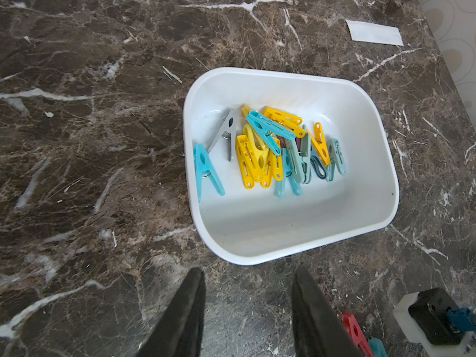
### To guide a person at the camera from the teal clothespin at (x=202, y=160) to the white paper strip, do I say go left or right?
right

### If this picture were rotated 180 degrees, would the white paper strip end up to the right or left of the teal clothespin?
left

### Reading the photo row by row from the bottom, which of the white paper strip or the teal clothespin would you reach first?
the teal clothespin

